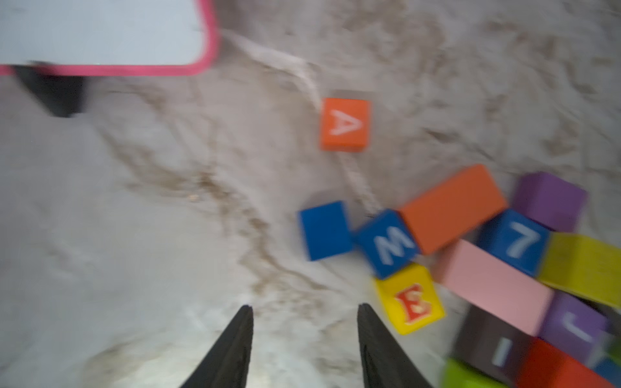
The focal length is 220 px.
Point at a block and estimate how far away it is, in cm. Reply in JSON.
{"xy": [344, 124], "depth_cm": 13.8}
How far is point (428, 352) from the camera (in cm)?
14.1
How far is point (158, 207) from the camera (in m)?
0.148
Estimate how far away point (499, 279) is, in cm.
13.0
